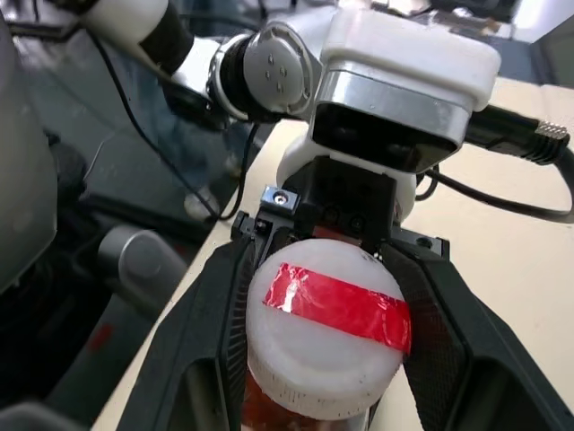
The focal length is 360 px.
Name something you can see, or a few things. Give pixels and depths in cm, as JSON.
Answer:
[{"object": "wide white cap", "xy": [325, 323], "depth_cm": 7.3}]

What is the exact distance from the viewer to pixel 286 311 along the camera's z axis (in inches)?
2.97

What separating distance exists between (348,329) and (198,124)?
0.293 meters

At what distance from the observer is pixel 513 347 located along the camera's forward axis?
62 millimetres

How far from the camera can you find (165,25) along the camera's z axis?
272 millimetres

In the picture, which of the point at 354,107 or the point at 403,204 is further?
the point at 403,204

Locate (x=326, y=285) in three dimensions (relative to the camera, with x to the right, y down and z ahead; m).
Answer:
(0.010, 0.015, 0.076)

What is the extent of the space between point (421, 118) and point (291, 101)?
15.3cm

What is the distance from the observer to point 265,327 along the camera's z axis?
76 millimetres

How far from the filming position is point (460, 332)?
6.3 cm

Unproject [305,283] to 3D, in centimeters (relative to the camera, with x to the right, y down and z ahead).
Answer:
(0.5, 1.5, 7.7)

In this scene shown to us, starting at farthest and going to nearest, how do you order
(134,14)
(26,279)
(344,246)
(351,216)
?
(26,279), (134,14), (351,216), (344,246)

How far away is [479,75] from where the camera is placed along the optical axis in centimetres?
8.5

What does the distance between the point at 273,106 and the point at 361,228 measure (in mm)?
153

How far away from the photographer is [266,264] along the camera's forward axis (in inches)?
3.34

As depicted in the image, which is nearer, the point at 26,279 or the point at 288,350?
the point at 288,350

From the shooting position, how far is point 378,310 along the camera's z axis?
74mm
